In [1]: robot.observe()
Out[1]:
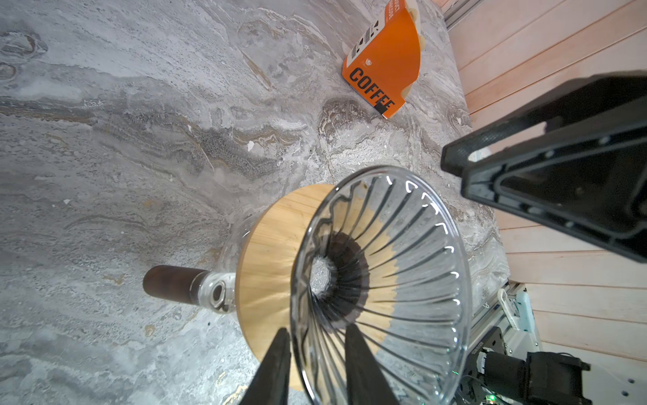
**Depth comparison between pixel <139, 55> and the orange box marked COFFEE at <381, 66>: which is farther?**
the orange box marked COFFEE at <381, 66>

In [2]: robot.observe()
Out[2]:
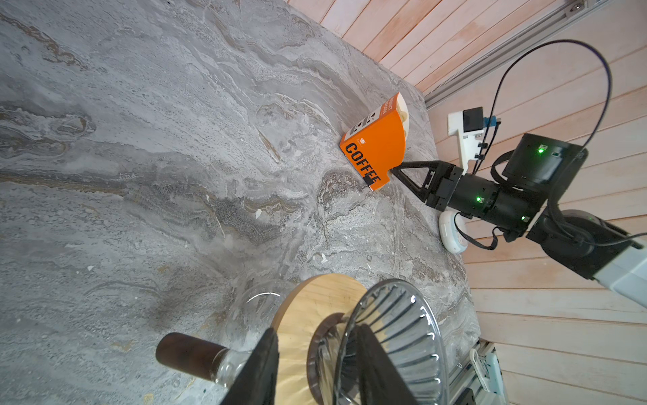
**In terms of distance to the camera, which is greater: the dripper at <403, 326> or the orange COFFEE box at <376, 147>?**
the orange COFFEE box

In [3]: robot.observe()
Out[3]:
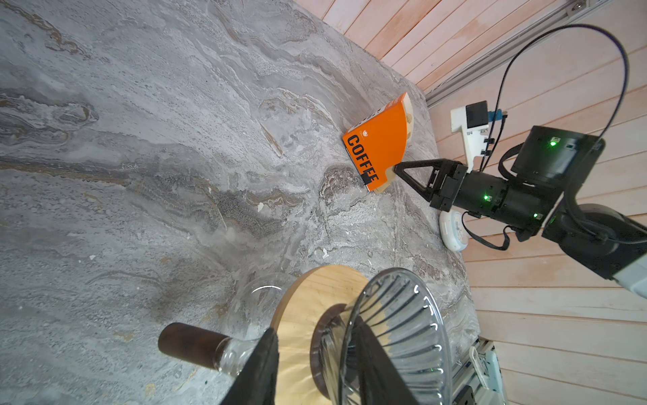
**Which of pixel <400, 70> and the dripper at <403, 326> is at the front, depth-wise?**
the dripper at <403, 326>

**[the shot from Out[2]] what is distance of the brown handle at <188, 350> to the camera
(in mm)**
166 millimetres

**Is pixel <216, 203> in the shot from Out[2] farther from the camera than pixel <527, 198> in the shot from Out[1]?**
yes

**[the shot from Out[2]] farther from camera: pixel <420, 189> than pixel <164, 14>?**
yes

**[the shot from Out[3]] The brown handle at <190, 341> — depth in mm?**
165 millimetres

